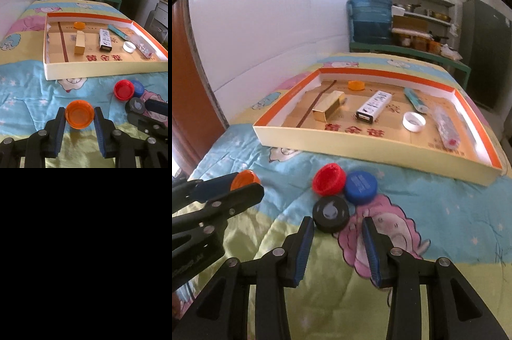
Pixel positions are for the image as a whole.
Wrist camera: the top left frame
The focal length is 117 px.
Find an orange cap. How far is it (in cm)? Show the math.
Position in the image: (79, 116)
Edge pixels: (79, 99), (79, 129)
Apparent size = 129 - 99 = 30 px
Real size ≈ 3.2 cm
Depth = focal length × real size / apparent size = 117 × 3.2 / 30 = 12.5 cm
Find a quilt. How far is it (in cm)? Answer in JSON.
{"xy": [15, 99], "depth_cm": 14.0}
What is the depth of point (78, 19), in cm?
31.8
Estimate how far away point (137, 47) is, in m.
0.274
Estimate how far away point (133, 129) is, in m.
0.134
